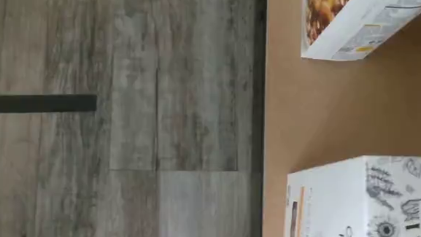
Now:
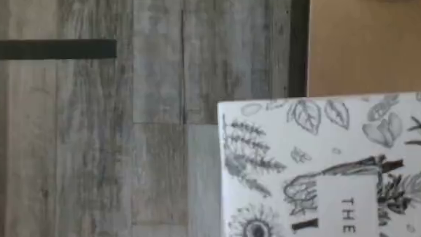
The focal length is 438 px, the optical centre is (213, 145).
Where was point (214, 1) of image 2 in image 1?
[186, 62]
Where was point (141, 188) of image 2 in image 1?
[115, 231]
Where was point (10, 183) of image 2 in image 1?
out of view
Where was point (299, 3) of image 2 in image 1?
[261, 64]
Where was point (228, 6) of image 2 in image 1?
[197, 66]
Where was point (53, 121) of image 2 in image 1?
[35, 168]
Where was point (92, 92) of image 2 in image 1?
[72, 141]
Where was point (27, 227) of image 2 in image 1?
out of view
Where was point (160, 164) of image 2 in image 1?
[133, 208]
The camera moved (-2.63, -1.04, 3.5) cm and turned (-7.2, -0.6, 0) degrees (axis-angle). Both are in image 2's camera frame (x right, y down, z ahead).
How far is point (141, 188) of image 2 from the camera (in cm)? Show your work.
Match in image 1: (115, 231)
Lens distortion: small
With the camera's turn undone = (115, 231) rotated by (7.2, 0.6, 0) degrees = (121, 175)
Disparity in x = 121 - 141 = -20 px
Pixels from centre = 121 - 213 = -92 px
Depth = (focal length * move right - pixels from centre * move ahead) / disparity = (438 * (-2.63) - (-92) * 3.5) / (-20) = (-1151.94 - (-322)) / (-20) = -829.94 / (-20) = 41.5 cm
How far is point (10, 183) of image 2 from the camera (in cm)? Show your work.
Match in image 1: out of view, so can't triangulate
Estimated depth ~ 42.0 cm
